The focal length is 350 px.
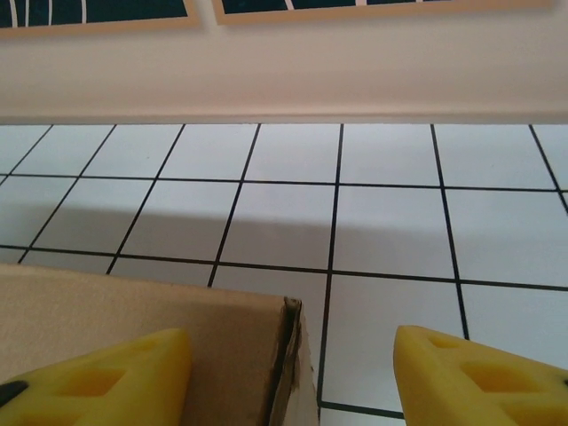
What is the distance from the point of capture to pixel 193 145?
41.8 cm

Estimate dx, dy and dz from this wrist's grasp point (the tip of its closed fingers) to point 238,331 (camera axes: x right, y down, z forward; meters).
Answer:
(-0.017, 0.003, 0.020)

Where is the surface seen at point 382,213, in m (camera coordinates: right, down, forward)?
(0.090, -0.003, 0.323)

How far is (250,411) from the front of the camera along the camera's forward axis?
94mm

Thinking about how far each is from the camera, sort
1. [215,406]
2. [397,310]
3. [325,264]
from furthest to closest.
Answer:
[325,264] → [397,310] → [215,406]

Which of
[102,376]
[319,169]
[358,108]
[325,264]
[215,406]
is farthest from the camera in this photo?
[358,108]

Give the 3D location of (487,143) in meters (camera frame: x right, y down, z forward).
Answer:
(0.213, -0.076, 0.362)

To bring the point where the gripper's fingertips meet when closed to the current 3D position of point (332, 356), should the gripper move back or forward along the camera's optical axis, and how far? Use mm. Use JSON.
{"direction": "forward", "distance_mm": 156}

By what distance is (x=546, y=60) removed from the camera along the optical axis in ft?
1.172

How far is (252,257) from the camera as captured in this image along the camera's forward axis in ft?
1.013

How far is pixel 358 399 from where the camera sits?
0.230m

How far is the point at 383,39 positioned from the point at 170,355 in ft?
1.257

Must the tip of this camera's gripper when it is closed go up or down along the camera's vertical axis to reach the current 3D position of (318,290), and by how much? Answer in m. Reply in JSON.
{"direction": "down", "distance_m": 0.025}

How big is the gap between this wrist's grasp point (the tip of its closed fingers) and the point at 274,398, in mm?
19

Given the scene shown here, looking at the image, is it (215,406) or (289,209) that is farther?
(289,209)

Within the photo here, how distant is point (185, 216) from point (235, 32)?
21.2 centimetres

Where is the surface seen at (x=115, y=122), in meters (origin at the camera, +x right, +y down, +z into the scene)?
(-0.227, -0.127, 0.470)

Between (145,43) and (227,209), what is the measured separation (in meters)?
0.234

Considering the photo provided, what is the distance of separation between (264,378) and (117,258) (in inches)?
10.68

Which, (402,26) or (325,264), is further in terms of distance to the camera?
(402,26)

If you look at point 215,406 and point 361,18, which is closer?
point 215,406

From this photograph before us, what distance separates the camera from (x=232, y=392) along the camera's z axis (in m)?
0.098

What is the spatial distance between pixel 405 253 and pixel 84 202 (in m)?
0.333

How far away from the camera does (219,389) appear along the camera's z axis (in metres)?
0.099

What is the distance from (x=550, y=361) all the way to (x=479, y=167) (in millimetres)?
184

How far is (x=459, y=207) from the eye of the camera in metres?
0.316

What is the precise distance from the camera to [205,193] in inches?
14.39
